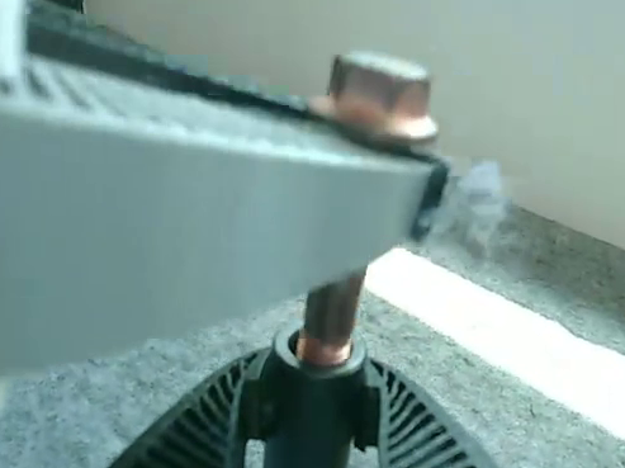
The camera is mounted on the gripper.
* **d_depth(the spot at pixel 563,289, the spot at pixel 363,326):** 5.3 cm
* **the spot at pixel 503,174 behind the sleeve at 306,452 (depth):** 35.6 cm
* **the spot at pixel 306,391 camera depth:** 10.8 cm
* **the spot at pixel 356,19 z distance from camera:** 50.3 cm
* **Euclidean distance the spot at pixel 356,19 to the sleeve at 306,452:** 45.3 cm
* **viewer distance to the spot at pixel 131,355:** 28.4 cm
* **camera depth of the spot at pixel 525,349:** 32.0 cm
